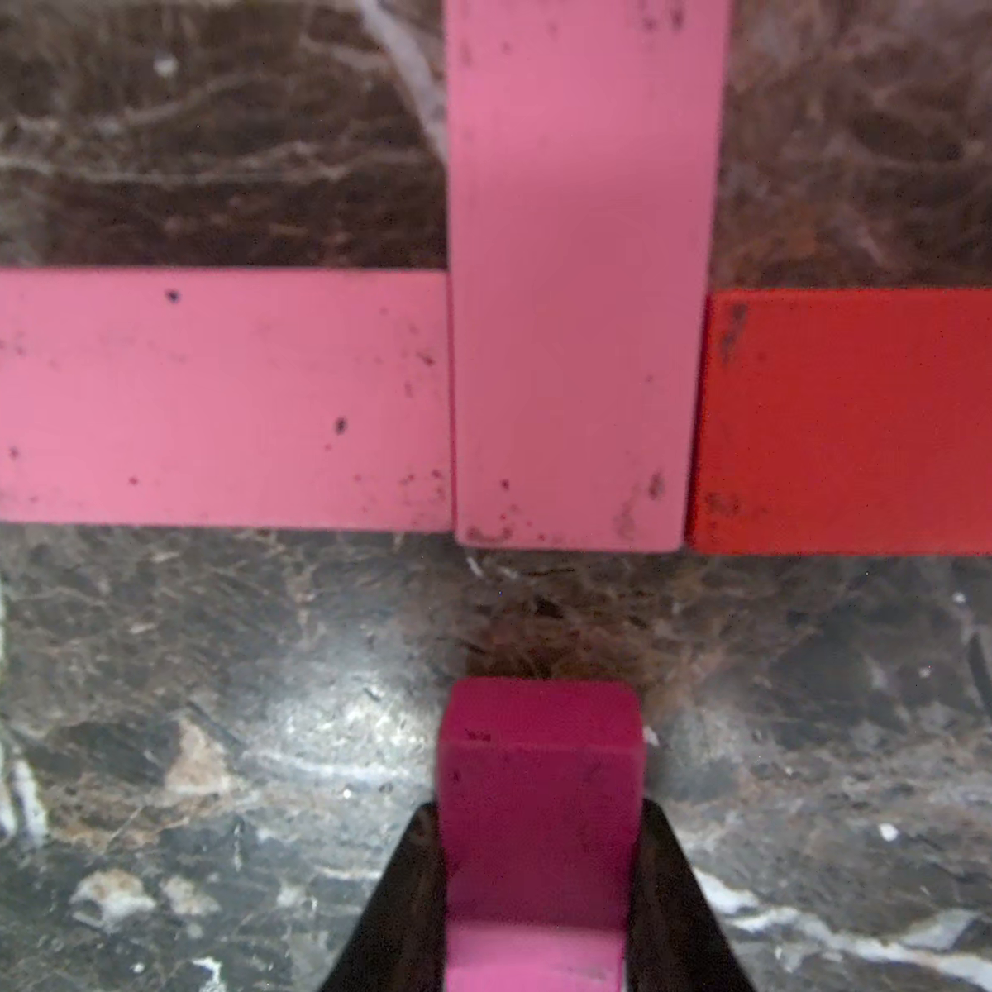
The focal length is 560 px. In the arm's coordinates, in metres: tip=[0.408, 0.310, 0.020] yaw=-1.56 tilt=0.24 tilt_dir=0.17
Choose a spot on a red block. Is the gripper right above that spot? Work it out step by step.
Red block: at (971, 420)
Going straight down, the gripper lands at: (532, 827)
Error right in the picture: about 0.051 m
Error up in the picture: about 0.066 m
Picture right, in the arm's axes = (cos(yaw), sin(yaw)) = (cos(-1.56), sin(-1.56)) = (0.011, -1.000)
Picture up, in the arm's axes = (-sin(yaw), cos(yaw)) = (1.000, 0.011)
Move = error right * picture right + error up * picture up = 0.051 * (0.011, -1.000) + 0.066 * (1.000, 0.011) = (0.067, -0.050) m
New position = tip + move = (0.408, 0.310) + (0.067, -0.050) = (0.475, 0.260) m
Length of the move = sqrt(0.067^2 + (-0.050)^2) = 0.084 m
Lined up (within 0.02 m)? 0.084 >= 0.02, so no
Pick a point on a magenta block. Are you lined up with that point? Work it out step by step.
Magenta block: at (537, 755)
Going straight down, the gripper lands at: (532, 827)
Error right in the picture: about 0.000 m
Error up in the picture: about 0.023 m
Picture right, in the arm's axes = (cos(yaw), sin(yaw)) = (cos(-1.56), sin(-1.56)) = (0.011, -1.000)
Picture up, in the arm's axes = (-sin(yaw), cos(yaw)) = (1.000, 0.011)
Move = error right * picture right + error up * picture up = 0.000 * (0.011, -1.000) + 0.023 * (1.000, 0.011) = (0.023, 0.000) m
New position = tip + move = (0.408, 0.310) + (0.023, 0.000) = (0.431, 0.310) m
Length of the move = sqrt(0.023^2 + 0.000^2) = 0.023 m
Lined up (within 0.02 m)? 0.023 >= 0.02, so no
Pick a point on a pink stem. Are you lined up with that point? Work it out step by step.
Pink stem: at (580, 283)
Going straight down, the gripper lands at: (532, 827)
Error right in the picture: about 0.005 m
Error up in the picture: about 0.080 m
Picture right, in the arm's axes = (cos(yaw), sin(yaw)) = (cos(-1.56), sin(-1.56)) = (0.011, -1.000)
Picture up, in the arm's axes = (-sin(yaw), cos(yaw)) = (1.000, 0.011)
Move = error right * picture right + error up * picture up = 0.005 * (0.011, -1.000) + 0.080 * (1.000, 0.011) = (0.080, -0.004) m
New position = tip + move = (0.408, 0.310) + (0.080, -0.004) = (0.488, 0.306) m
Length of the move = sqrt(0.080^2 + (-0.004)^2) = 0.080 m
Lined up (within 0.02 m)? 0.080 >= 0.02, so no
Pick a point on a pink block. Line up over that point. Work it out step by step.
Pink block: at (198, 395)
Going straight down, the gripper lands at: (532, 827)
Error right in the picture: about -0.040 m
Error up in the picture: about 0.067 m
Picture right, in the arm's axes = (cos(yaw), sin(yaw)) = (cos(-1.56), sin(-1.56)) = (0.011, -1.000)
Picture up, in the arm's axes = (-sin(yaw), cos(yaw)) = (1.000, 0.011)
Move = error right * picture right + error up * picture up = -0.040 * (0.011, -1.000) + 0.067 * (1.000, 0.011) = (0.067, 0.041) m
New position = tip + move = (0.408, 0.310) + (0.067, 0.041) = (0.475, 0.351) m
Length of the move = sqrt(0.067^2 + 0.041^2) = 0.079 m
Lined up to begin with (within 0.02 m)? 0.079 >= 0.02, so no
